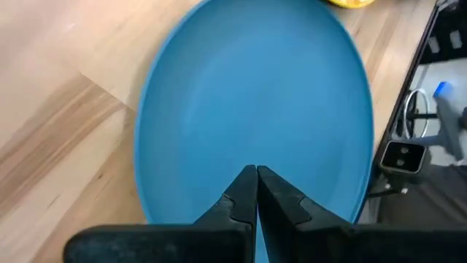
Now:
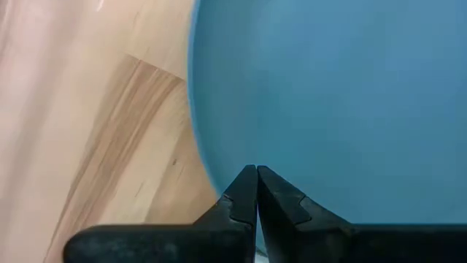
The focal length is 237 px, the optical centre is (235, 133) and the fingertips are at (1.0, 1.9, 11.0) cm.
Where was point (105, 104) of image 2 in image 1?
[43, 110]
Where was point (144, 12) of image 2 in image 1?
[106, 46]
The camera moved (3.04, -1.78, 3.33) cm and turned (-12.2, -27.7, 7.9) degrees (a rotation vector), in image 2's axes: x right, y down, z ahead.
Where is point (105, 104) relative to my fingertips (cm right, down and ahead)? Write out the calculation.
In image 1: (43, 110)
Lens distortion: small
With the camera's turn undone = (43, 110) rotated by (12.2, 27.7, -7.9) degrees = (181, 82)
Shift in x = 181 − 105 = 76 px
Pixels from centre = 181 − 235 = -54 px
Depth = (focal length × move right − pixels from centre × move ahead) ÷ shift = (237 × 3.04 − (-54) × 3.33) ÷ 76 = (720.48 − (-179.82)) ÷ 76 = 900.3 ÷ 76 = 11.8 cm
Right of the camera = (x − centre x) × depth ÷ focal length = (105 − 235) × 11.8 ÷ 237 = -6.5 cm
Down from the camera = (y − centre y) × depth ÷ focal length = (104 − 133) × 11.8 ÷ 237 = -1.4 cm
Offset = (right, down, depth) − fingertips = (-6.5, -1.4, 11.8) − (1.0, 1.9, 11.0) = (-7.5, -3.3, 0.8) cm
If I closed now, would that point be between the fingertips? no
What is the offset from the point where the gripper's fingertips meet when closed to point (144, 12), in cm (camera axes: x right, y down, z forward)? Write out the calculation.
In image 1: (106, 46)
Lens distortion: small
With the camera's turn undone = (106, 46) rotated by (12.2, 27.7, -7.9) degrees = (213, 11)
Shift in x = 213 − 144 = 69 px
Pixels from centre = 213 − 235 = -22 px
Depth = (focal length × move right − pixels from centre × move ahead) ÷ shift = (237 × 3.04 − (-22) × 3.33) ÷ 69 = (720.48 − (-73.26)) ÷ 69 = 793.74 ÷ 69 = 11.5 cm
Right of the camera = (x − centre x) × depth ÷ focal length = (144 − 235) × 11.5 ÷ 237 = -4.4 cm
Down from the camera = (y − centre y) × depth ÷ focal length = (12 − 133) × 11.5 ÷ 237 = -5.9 cm
Offset = (right, down, depth) − fingertips = (-4.4, -5.9, 11.5) − (1.0, 1.9, 11.0) = (-5.4, -7.8, 0.5) cm
If I closed now, would that point be between the fingertips? no
